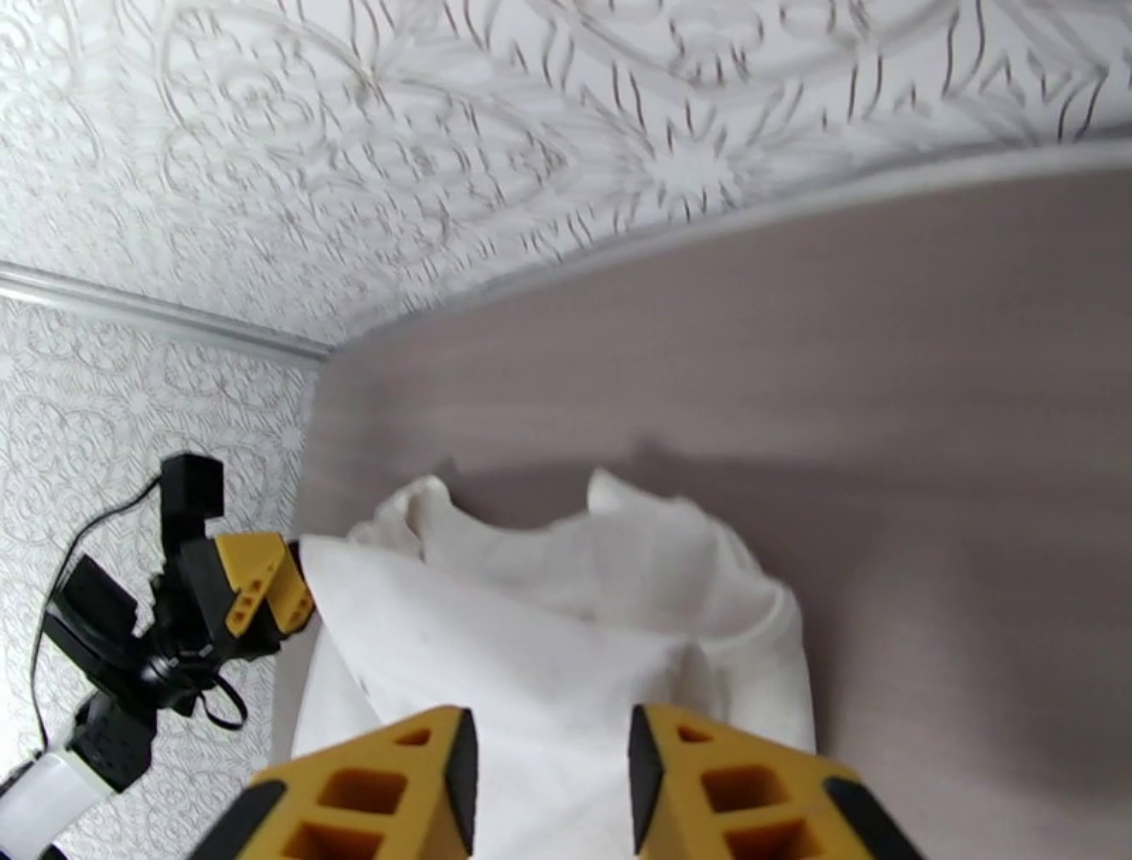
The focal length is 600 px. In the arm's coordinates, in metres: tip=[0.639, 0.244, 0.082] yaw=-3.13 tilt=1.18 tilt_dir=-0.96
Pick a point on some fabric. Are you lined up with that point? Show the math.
Fabric: pixel (607, 610)
Spot straight below the gripper: (771, 703)
Gap right in the picture ≈ -0.055 m
Gap up in the picture ≈ 0.029 m
Picture right, in the arm's axes = (cos(yaw), sin(yaw)) = (cos(-3.13), sin(-3.13)) = (-1.000, -0.012)
Picture up, in the arm's axes = (-sin(yaw), cos(yaw)) = (0.012, -1.000)
Move = gap right × picture right + gap up × picture up = -0.055 × (-1.000, -0.012) + 0.029 × (0.012, -1.000) = (0.055, -0.028) m
New position = tip + move = (0.639, 0.244) + (0.055, -0.028) = (0.694, 0.216) m
Length of the move = √(0.055² + (-0.028)²) = 0.062 m
Lined up (within 0.02 m)? 0.062 ≥ 0.02, so no
